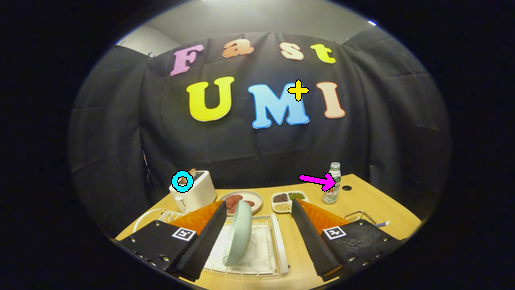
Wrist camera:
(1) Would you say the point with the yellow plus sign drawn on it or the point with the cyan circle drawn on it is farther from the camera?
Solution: the point with the yellow plus sign drawn on it
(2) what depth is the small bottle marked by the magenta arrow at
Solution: 0.435 m
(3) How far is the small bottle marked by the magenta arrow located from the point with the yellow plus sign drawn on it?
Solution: 0.674 m
